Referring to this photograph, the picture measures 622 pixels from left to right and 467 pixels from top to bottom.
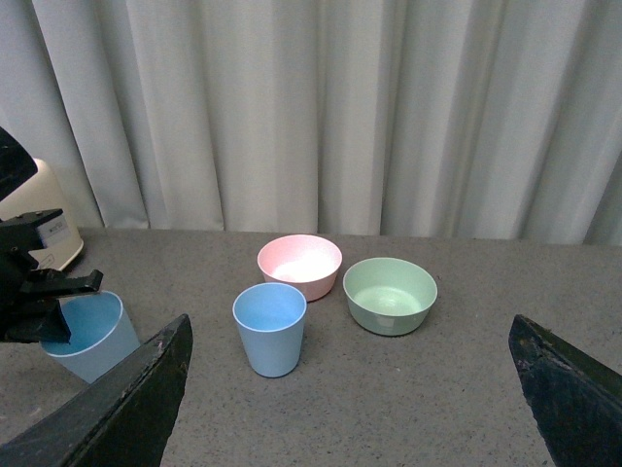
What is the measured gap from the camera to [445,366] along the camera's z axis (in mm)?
440

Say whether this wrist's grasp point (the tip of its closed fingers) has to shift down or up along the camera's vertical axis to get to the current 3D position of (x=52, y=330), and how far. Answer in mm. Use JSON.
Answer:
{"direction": "down", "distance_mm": 58}

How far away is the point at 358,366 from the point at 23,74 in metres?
0.627

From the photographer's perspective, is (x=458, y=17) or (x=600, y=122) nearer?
(x=458, y=17)

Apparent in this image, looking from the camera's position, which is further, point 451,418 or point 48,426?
point 451,418

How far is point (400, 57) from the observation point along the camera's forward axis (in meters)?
0.586

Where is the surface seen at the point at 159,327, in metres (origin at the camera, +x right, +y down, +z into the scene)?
(-0.196, 0.115, 0.497)

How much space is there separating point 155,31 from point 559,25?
54.7 centimetres

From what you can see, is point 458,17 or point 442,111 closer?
point 458,17

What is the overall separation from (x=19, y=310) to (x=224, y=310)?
24.3 centimetres

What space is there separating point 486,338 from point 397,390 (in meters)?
0.146

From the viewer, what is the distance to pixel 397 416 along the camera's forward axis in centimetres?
38.5

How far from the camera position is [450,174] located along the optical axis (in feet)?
2.145

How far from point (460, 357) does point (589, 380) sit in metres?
0.411

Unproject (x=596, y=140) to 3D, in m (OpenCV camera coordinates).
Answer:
(0.447, -0.153, 0.601)

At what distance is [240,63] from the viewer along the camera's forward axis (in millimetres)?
563

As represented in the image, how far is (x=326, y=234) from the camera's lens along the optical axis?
2.296 feet

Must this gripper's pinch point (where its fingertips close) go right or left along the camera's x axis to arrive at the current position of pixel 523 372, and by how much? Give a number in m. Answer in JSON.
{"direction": "right", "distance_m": 0.044}

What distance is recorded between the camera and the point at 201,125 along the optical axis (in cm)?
60.6

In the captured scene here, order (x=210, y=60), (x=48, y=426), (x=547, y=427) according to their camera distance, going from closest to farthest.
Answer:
1. (x=48, y=426)
2. (x=547, y=427)
3. (x=210, y=60)

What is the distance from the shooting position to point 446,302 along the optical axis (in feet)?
1.757

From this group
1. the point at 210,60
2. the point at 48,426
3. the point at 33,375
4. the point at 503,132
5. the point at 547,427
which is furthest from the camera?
the point at 503,132

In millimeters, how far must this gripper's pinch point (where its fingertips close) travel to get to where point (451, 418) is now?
349

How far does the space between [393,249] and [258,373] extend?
330mm

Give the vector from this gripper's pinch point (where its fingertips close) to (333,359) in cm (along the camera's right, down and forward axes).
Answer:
(1.8, 11.8, 34.9)

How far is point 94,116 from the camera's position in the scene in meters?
0.589

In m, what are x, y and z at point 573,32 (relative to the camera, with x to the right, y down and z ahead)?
(0.354, -0.277, 0.517)
